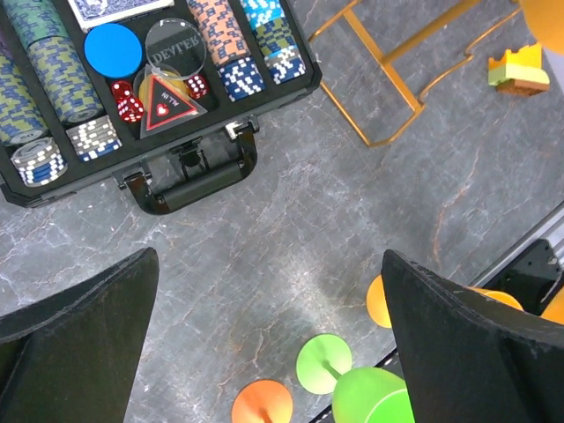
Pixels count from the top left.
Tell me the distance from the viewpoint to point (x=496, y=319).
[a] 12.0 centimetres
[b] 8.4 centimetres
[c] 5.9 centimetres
b
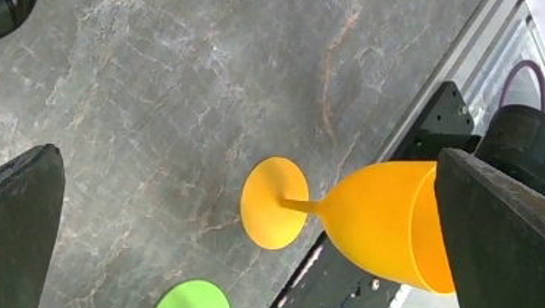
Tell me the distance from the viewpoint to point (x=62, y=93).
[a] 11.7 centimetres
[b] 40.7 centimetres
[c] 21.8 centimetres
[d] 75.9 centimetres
b
